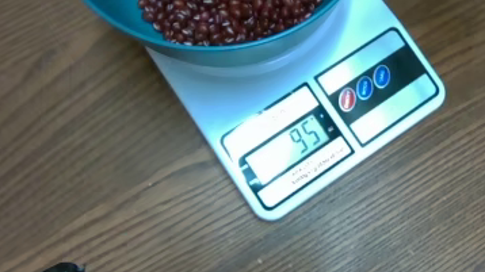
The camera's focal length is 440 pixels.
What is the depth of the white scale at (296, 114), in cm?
29.5
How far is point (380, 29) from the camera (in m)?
0.298
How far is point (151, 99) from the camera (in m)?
0.303
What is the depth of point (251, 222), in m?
0.285
